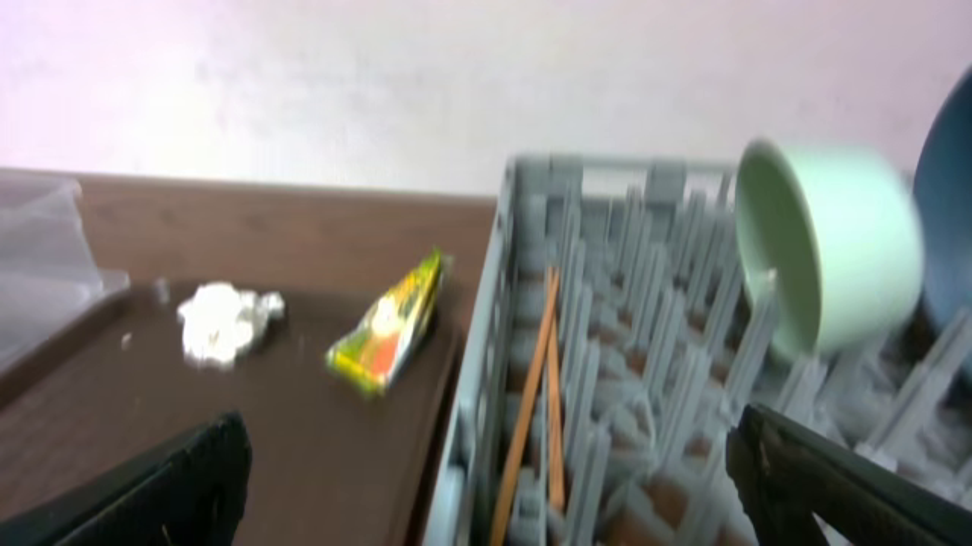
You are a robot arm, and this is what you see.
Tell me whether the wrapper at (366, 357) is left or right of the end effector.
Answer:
Left.
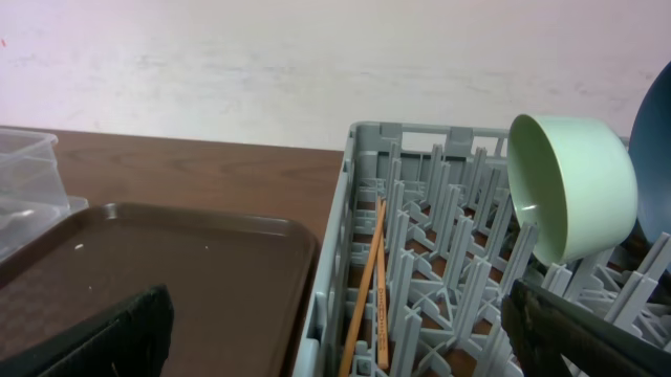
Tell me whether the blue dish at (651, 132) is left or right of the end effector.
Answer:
Right.
